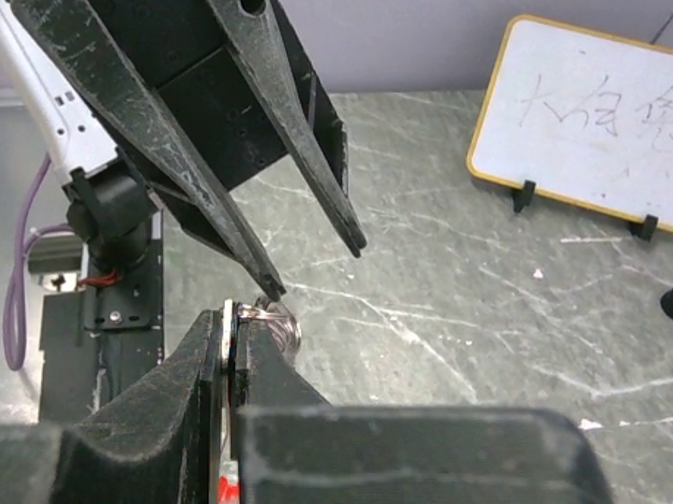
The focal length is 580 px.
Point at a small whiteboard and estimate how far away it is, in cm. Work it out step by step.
Location: (603, 118)
Endpoints: (587, 207), (629, 42)
Span in the image = sqrt((629 - 587)^2 + (207 - 42)^2) = 170 px
True span ≈ 20.9 cm
Depth = focal length * true span / span in the image = 580 * 20.9 / 170 = 71.3 cm
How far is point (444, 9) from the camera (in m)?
0.767
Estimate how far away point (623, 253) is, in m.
0.693
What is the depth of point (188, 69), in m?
0.207
